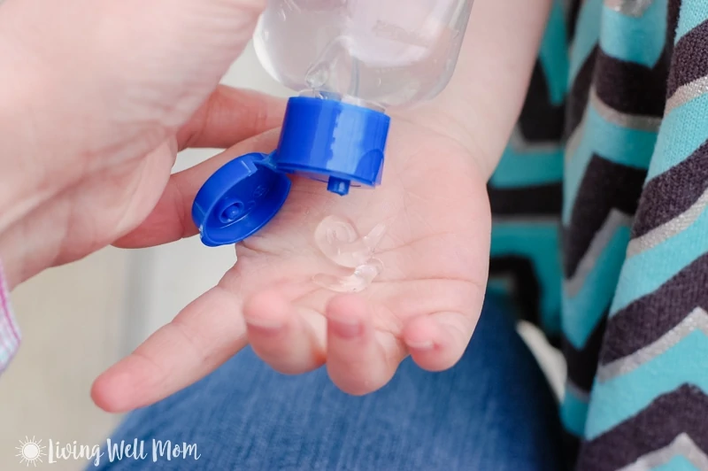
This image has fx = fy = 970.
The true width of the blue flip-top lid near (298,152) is 2.1 centimetres.
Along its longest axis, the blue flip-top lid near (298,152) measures 4.3 centimetres.
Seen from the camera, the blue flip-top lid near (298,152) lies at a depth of 18.9 centimetres.
